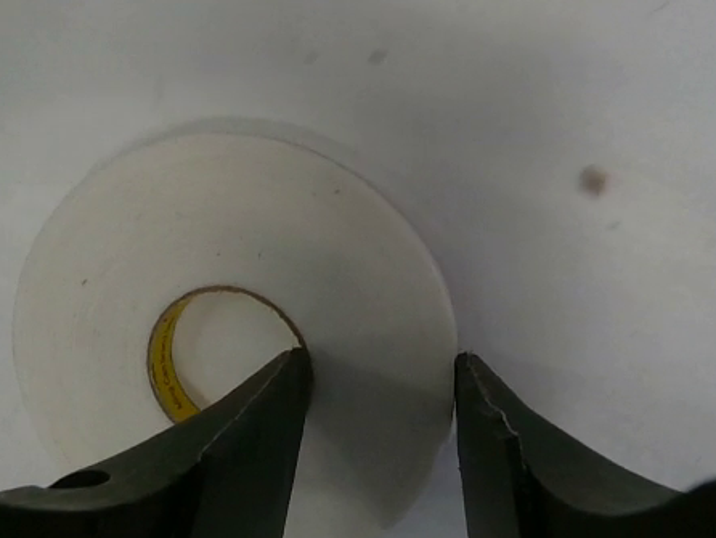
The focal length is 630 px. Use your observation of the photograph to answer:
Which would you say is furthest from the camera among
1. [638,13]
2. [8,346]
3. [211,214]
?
[8,346]

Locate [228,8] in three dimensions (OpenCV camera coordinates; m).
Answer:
(-0.029, -0.059, 0.147)

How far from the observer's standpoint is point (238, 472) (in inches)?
3.47

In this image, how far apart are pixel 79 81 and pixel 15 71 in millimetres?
17

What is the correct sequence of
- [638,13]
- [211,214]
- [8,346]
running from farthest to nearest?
[8,346]
[211,214]
[638,13]

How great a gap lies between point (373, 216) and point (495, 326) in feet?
0.128

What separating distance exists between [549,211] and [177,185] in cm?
8.7

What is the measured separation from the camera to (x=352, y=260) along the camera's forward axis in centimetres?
14.8

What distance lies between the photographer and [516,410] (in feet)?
0.332

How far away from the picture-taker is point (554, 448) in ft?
0.278

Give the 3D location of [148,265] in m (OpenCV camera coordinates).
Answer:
(-0.051, -0.001, 0.158)

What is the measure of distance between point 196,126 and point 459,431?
3.66 inches

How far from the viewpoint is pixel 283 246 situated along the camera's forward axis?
0.151 m

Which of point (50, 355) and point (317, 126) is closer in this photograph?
point (317, 126)

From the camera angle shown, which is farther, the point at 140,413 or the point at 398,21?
the point at 140,413

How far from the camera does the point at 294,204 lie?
14.9 cm

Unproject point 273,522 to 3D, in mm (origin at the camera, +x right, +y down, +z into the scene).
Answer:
(-14, 44, 108)

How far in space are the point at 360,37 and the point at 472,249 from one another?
0.054m

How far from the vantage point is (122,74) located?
0.154m

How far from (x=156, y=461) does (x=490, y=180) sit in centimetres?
9.4

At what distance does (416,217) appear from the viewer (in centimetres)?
14.7

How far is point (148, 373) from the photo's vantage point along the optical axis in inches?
6.44

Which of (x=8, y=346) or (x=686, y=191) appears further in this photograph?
(x=8, y=346)
